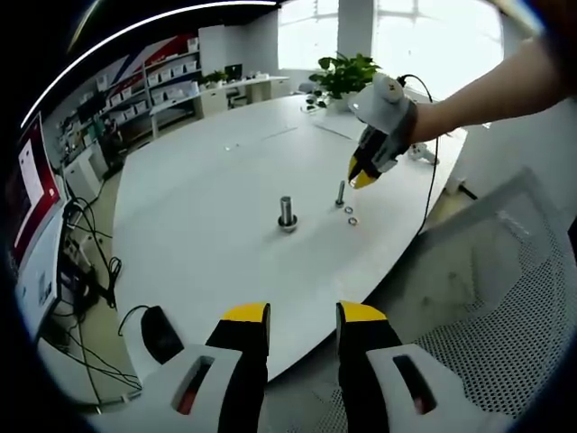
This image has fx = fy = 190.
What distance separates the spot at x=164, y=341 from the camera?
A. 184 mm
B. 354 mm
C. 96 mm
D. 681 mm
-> A
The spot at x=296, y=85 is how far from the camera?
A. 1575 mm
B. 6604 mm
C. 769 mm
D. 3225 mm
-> D
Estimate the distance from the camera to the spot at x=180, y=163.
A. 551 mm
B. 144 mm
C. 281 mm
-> A
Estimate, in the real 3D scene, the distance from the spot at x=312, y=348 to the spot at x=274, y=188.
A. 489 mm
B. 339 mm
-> B
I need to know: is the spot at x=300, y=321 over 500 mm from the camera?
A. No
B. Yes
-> A
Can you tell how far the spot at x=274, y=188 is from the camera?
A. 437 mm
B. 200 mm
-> A
